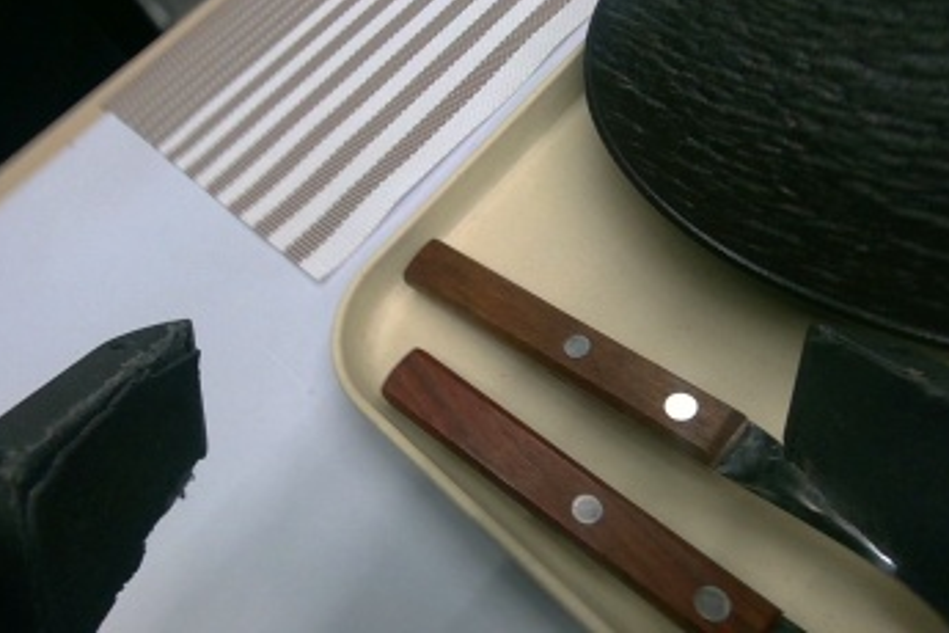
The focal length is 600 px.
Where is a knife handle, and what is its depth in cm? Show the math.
Location: (587, 359)
Edge pixels: (559, 375), (587, 328)
Apparent span = √((587 - 559)² + (375 - 328)²) = 55 px
True span ≈ 1.3 cm
Depth = focal length × true span / apparent span = 600 × 1.3 / 55 = 14.2 cm
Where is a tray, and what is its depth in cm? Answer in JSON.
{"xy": [540, 210], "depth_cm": 18.4}
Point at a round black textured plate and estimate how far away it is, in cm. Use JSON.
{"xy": [807, 97], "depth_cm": 15.7}
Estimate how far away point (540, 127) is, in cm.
19.8
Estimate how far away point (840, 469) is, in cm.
7.6
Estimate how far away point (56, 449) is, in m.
0.060
